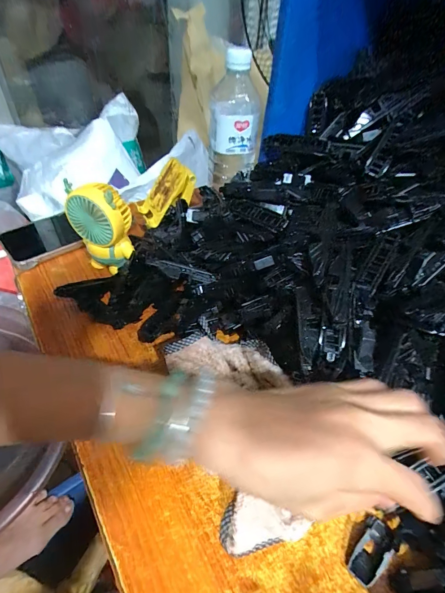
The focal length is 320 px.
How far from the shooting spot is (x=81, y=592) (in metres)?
0.468

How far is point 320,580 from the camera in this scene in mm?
210

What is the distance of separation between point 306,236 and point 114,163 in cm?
81.3

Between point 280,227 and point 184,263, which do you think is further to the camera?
point 184,263

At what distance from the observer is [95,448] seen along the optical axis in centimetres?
25.7

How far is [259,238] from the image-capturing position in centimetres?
33.2

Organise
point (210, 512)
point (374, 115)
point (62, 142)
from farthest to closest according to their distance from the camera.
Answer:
point (62, 142) → point (374, 115) → point (210, 512)

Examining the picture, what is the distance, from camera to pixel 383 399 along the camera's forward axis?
18.5 centimetres

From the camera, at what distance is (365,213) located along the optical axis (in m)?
0.306

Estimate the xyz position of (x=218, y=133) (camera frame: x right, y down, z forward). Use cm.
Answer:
(-0.6, -21.9, 43.0)

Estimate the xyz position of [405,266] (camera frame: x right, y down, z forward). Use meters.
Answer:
(0.162, -0.026, 0.283)

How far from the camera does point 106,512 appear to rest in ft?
0.748

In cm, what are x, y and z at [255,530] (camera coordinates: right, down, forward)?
(2.2, 15.4, 21.1)

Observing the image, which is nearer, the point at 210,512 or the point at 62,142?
the point at 210,512

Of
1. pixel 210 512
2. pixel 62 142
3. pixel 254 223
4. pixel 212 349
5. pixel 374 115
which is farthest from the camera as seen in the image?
pixel 62 142

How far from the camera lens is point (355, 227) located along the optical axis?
0.298 metres

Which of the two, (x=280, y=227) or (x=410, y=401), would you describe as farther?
(x=280, y=227)

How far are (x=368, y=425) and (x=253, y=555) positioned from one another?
13.0 centimetres

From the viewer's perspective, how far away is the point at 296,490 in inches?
6.26

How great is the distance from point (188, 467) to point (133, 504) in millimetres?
46

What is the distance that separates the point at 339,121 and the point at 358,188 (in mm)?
127

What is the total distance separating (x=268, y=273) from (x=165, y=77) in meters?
1.816

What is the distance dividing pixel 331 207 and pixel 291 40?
0.195 m
